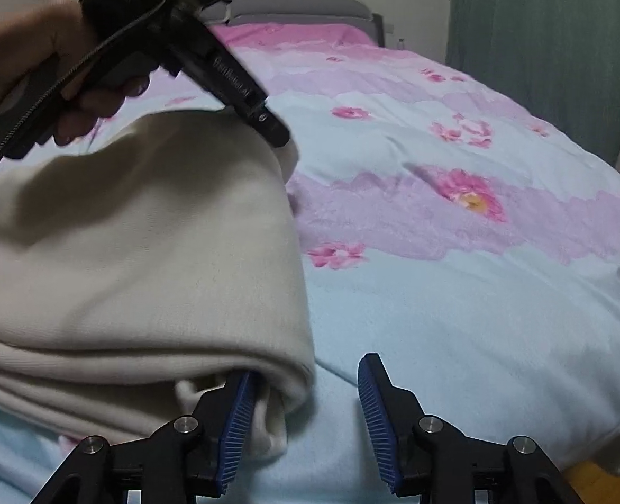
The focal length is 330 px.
<question>Which of the grey headboard @ [302, 11] and point [279, 91] is the camera farther from? Answer in a sentence.</question>
<answer>That would be the grey headboard @ [302, 11].</answer>
<question>Find the distance between point [527, 142] and the camera. (Unit: cm) Answer in a sentence.</question>
<answer>That's 39.9 centimeters.</answer>
<question>Tell me the distance from the viewpoint to the cream pants @ [133, 255]. (Unit: cm) Answer in a sentence.</question>
<answer>That's 13.0 centimeters.</answer>
<question>For my depth test, please say which of point [249, 86] and point [379, 88] is the farther object. Answer in a sentence.</question>
<answer>Point [379, 88] is further away.</answer>
<question>depth of the pale blue duvet @ [487, 324]
(Unit: cm) Answer in a sentence.</question>
<answer>The depth is 15.8 centimeters.</answer>
<question>How far would I have to move to get from point [249, 86] to the pale blue duvet @ [487, 324] in a straight line (cm)? Answer in a sentence.</question>
<answer>They're about 18.1 centimeters apart.</answer>
<question>Point [521, 280] and point [334, 338]: which one is nearer to the camera? Tell me briefly.</question>
<answer>Closer: point [334, 338]</answer>
<question>Can you measure point [527, 142] to the grey headboard @ [302, 11] (cm)? Tell me briefly.</question>
<answer>Just about 178.0 centimeters.</answer>
